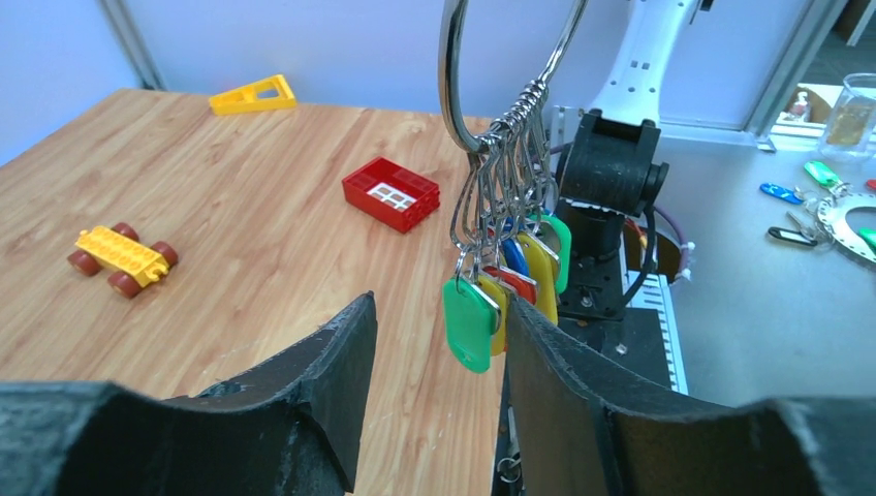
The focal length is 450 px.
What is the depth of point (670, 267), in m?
0.473
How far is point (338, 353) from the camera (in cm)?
9.4
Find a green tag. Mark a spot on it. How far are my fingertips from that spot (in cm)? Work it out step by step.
Where the fingertips would meet: at (441, 304), depth: about 14.9 cm
Green tag: at (816, 167), depth: about 58.3 cm
Forward = object depth - fingertip depth = 58.3 - 14.9 = 43.4 cm
Right of the fingertips: about 49.1 cm
Down from the fingertips: about -12.9 cm
Total distance = sqrt(forward^2 + right^2 + down^2) = sqrt(43.4^2 + 49.1^2 + (-12.9)^2) = 66.8 cm
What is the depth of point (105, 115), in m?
0.704
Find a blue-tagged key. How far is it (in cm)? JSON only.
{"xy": [774, 190], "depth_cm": 55.4}
